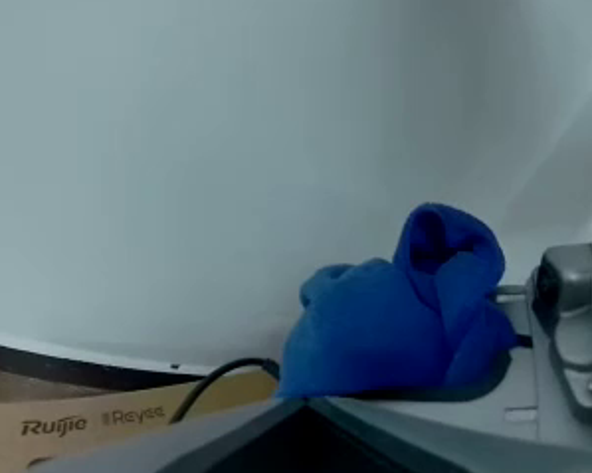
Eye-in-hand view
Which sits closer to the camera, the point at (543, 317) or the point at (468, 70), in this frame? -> the point at (543, 317)
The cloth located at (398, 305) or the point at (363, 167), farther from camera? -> the point at (363, 167)
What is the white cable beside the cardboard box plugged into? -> The cable is black, not white.
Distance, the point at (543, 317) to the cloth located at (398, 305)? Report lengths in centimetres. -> 6.7 cm
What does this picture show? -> A crumpled blue cloth rests among grey equipment against a pale, smooth backdrop, with a dark cable and a brown box printed with Ruijie and Reyee at the lower left.
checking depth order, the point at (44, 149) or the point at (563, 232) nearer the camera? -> the point at (44, 149)
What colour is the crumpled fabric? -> Blue
